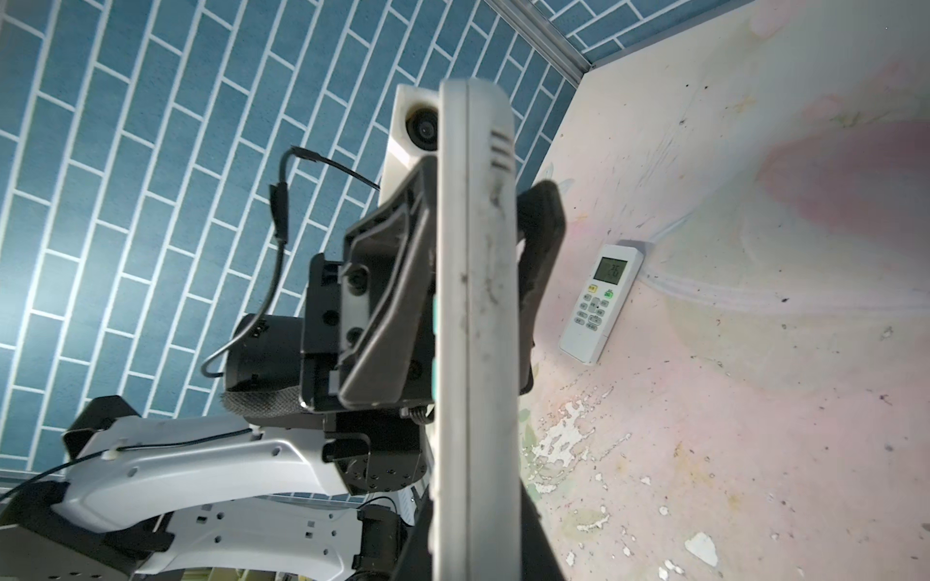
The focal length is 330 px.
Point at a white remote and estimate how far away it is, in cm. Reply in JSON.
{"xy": [598, 303], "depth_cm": 37.3}
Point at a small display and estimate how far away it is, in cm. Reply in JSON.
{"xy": [608, 273], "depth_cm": 37.5}
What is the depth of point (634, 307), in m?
0.351
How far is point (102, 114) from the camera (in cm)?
44.4
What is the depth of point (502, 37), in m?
0.586
